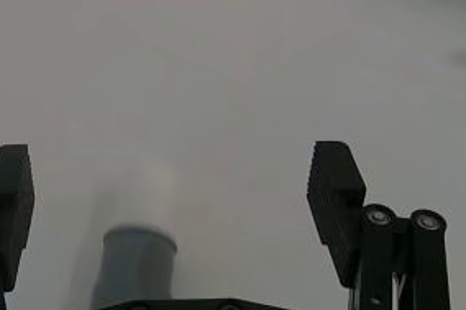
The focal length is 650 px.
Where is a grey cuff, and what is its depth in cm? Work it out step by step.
Location: (137, 263)
Endpoints: (100, 265), (173, 274)
Span in the image = √((173 - 100)² + (274 - 265)²) = 74 px
Real span ≈ 2.4 cm
Depth = focal length × real span / span in the image = 650 × 2.4 / 74 = 21.1 cm
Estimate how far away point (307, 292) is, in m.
0.215
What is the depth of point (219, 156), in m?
0.245
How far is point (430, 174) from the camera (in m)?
0.249
